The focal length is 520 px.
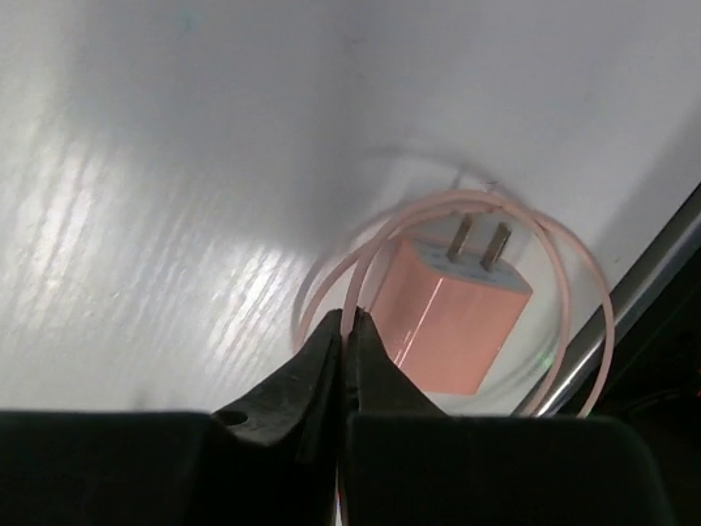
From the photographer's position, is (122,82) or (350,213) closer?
(122,82)

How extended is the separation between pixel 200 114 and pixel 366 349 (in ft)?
0.26

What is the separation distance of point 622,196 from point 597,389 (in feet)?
0.27

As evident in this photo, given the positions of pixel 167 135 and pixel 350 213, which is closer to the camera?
pixel 167 135

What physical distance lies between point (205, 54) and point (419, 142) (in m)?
0.07

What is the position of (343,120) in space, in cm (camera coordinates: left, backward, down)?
(0.2, -14.9, -4.1)

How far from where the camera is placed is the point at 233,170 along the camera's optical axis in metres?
0.15

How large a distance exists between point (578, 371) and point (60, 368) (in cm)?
19.9

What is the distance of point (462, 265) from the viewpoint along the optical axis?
16.3 centimetres

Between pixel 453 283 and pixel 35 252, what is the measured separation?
12.3cm

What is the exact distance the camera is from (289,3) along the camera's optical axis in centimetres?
13.1

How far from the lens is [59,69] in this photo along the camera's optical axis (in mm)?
130

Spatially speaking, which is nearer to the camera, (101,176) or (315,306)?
(101,176)

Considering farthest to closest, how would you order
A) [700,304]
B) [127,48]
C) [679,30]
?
1. [700,304]
2. [679,30]
3. [127,48]

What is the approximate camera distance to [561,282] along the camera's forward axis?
19.2 cm

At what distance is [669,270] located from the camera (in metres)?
0.20

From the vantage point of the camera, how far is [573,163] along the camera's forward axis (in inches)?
6.64

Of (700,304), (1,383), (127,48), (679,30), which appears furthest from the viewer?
(700,304)

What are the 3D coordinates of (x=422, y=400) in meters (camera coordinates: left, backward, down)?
(-0.012, -0.083, 0.022)

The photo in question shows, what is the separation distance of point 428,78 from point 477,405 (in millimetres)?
140

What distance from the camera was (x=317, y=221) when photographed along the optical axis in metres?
0.16

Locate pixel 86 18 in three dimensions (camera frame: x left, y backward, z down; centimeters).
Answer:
(6.4, -12.6, -6.0)

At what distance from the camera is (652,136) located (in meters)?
0.17
